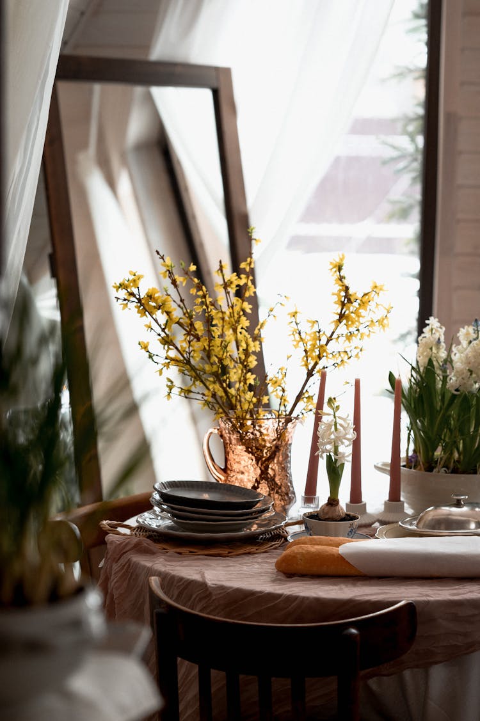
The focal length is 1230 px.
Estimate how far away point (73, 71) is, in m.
3.36
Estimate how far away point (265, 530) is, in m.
2.33
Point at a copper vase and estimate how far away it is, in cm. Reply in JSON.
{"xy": [256, 457], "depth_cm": 245.4}
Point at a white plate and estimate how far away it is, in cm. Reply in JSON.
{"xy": [200, 538], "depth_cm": 228.4}
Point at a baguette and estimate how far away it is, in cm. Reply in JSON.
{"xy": [315, 562], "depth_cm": 213.4}
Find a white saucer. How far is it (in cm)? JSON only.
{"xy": [306, 535], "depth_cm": 234.4}
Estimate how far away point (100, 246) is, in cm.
338.0
